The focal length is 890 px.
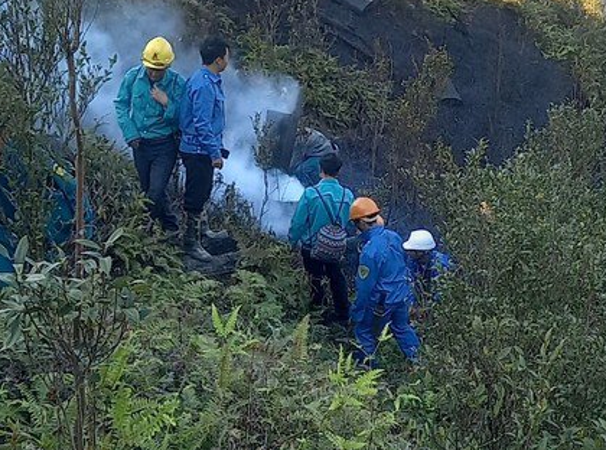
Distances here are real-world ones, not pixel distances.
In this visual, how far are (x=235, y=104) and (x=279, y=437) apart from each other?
6954mm

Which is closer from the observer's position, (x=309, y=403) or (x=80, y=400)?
(x=80, y=400)

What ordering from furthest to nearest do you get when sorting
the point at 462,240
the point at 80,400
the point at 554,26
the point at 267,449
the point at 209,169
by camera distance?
the point at 554,26, the point at 209,169, the point at 462,240, the point at 267,449, the point at 80,400

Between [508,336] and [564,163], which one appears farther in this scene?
[564,163]

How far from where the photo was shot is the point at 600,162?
9.11 meters

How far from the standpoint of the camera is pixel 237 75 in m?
10.6

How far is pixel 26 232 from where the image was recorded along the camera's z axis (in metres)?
5.23

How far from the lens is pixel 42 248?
528cm

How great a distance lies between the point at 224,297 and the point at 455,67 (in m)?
8.14

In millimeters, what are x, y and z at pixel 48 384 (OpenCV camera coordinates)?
(-964, 604, 3486)

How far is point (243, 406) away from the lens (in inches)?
149

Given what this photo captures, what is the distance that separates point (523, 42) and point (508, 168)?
7.84m

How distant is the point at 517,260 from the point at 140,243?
273 centimetres

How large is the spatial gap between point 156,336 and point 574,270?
7.78 ft

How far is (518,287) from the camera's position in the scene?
5.22 meters

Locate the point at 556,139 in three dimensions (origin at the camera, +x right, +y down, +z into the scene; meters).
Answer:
(2.28, -0.77, 7.89)

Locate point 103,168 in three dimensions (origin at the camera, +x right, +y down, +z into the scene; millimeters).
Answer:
(-1476, -424, 6705)

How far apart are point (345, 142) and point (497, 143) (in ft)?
9.67

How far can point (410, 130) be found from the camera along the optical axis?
33.4ft

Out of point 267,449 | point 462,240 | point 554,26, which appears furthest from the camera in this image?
point 554,26

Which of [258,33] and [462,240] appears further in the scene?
[258,33]

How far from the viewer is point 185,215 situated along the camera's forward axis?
22.9 ft

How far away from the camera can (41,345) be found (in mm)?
3458
